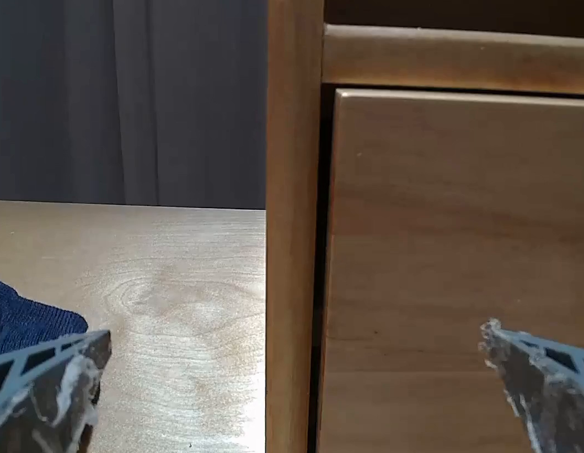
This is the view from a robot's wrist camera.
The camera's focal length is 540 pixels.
Please estimate how far the point at (454,417) lies from the point at (323,117).
1) 2.2 in
2) 3.9 in
3) 6.8 in
4) 1.3 in
2)
Straight-line distance, the point at (306,0) to the point at (515,309)?
1) 11.9 in
2) 2.3 in
3) 6.9 in
4) 4.0 in
4)
Please compare the point at (515,309) and the point at (149,59) and say which is nearer to the camera.
1) the point at (515,309)
2) the point at (149,59)
1)
Compare the depth of the point at (256,307) and the point at (323,117); which is closer to the camera?
1) the point at (323,117)
2) the point at (256,307)
1)
Which of the point at (306,0) or the point at (59,51) is the shorter distance from the camera?
1) the point at (306,0)
2) the point at (59,51)
1)
Distance of the point at (454,417) from the lens?
1) 6.3 in
2) 3.4 in
3) 1.8 in
4) 1.0 in
1)
Q: distance between the point at (59,51) and the point at (256,307)?
1) 44.3 in
2) 30.7 in
3) 63.9 in
4) 21.3 in
2)
